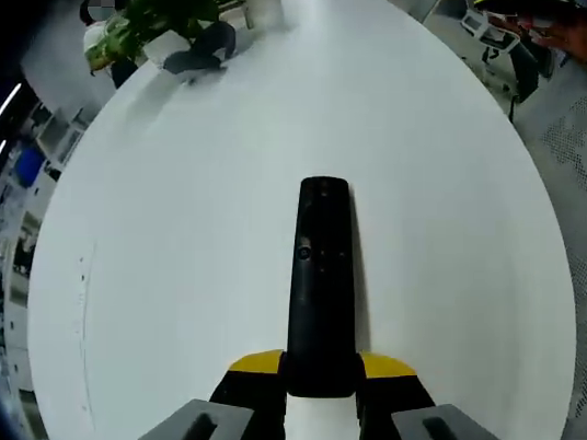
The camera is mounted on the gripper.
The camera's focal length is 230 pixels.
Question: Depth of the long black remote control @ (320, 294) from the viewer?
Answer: 0.118 meters

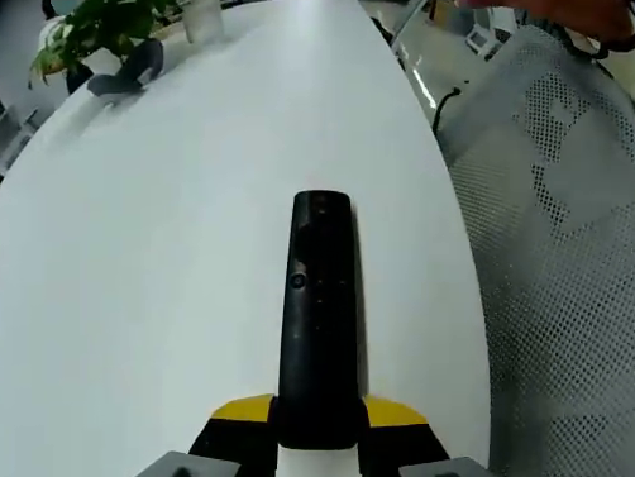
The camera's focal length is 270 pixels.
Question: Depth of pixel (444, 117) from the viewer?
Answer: 0.245 meters

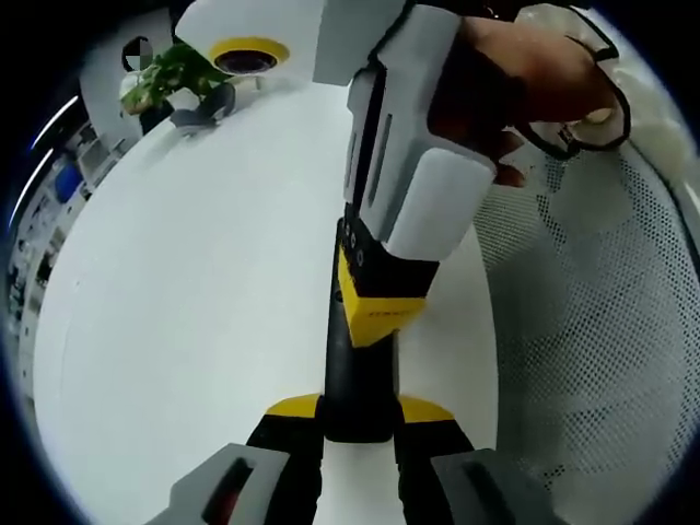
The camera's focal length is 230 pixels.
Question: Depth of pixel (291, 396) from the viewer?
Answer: 0.125 meters

